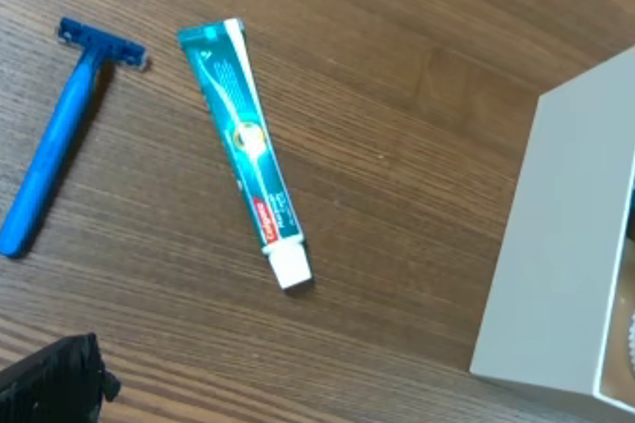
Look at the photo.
[INFO] gap fingertips the teal laminate toothpaste tube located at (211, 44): 25.8 centimetres.
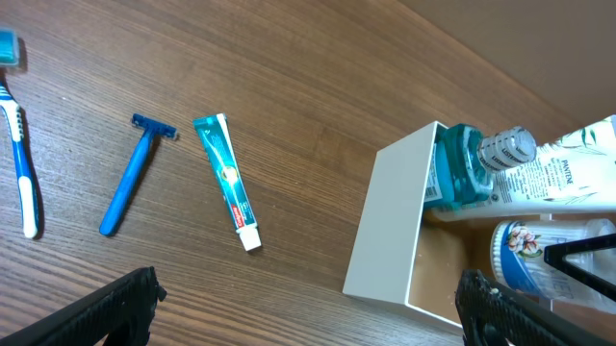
[INFO] gap fingertips the blue-and-white toothbrush: 26.5 centimetres.
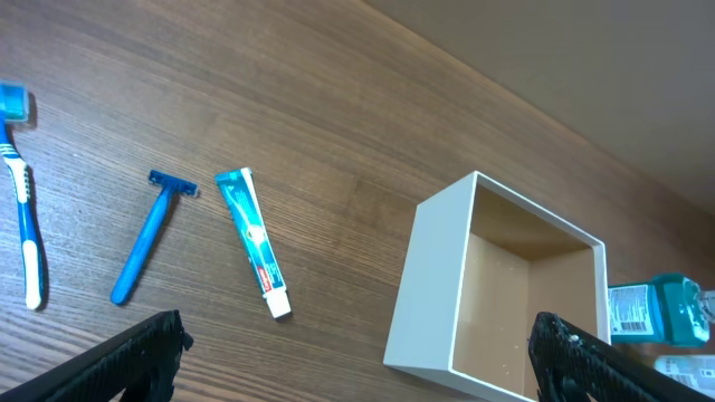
[INFO] gap fingertips the blue razor located at (174, 185): 27.7 centimetres.
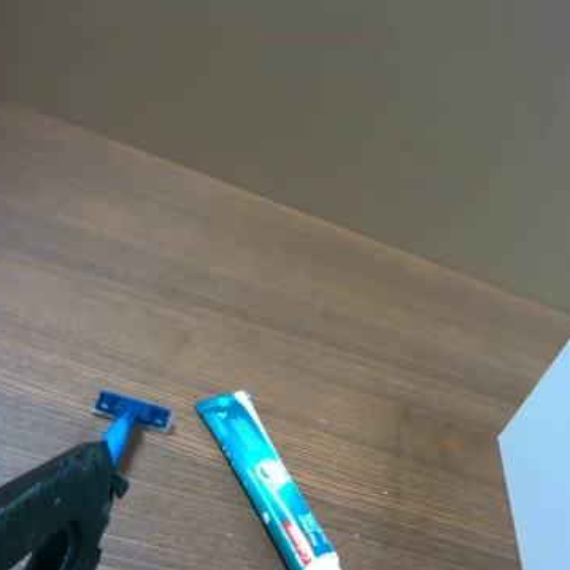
[INFO] gap fingertips the blue razor located at (130, 412): 22.3 centimetres.
